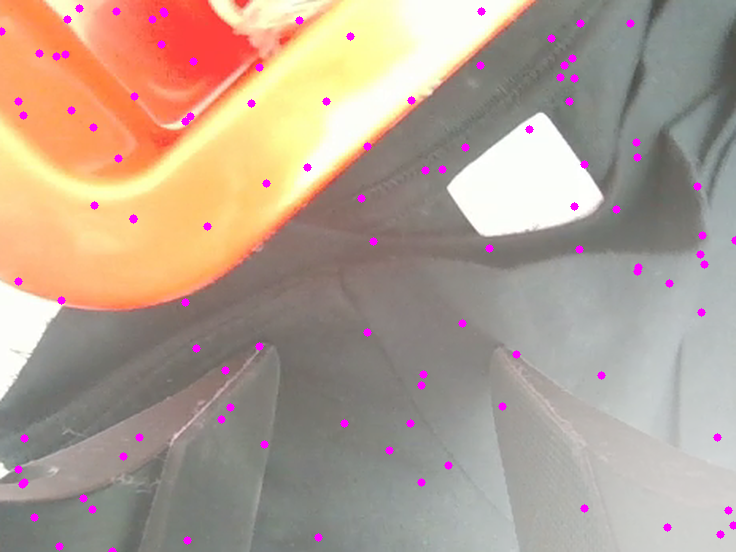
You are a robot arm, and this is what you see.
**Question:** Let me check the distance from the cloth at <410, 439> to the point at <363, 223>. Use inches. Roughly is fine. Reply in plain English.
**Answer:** Around 2 in, point to point.

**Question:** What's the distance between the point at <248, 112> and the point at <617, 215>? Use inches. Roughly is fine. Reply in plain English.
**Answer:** The distance is about 5 in.

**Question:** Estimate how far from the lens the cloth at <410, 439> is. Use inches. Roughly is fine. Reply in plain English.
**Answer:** Roughly 6 in.

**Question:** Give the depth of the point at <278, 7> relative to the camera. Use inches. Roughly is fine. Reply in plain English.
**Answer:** 5 in.

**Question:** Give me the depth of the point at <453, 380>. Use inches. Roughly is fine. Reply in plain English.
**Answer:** Somewhere near 6 in.

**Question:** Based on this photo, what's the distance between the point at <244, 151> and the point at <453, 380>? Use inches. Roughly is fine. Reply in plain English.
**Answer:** About 4 in.

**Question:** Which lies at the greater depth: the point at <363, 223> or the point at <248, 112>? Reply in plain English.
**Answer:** That's the point at <363, 223>.

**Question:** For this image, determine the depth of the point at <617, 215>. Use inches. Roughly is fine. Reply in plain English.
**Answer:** 6 in or so.

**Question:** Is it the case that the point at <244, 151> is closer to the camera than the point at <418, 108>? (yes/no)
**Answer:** yes

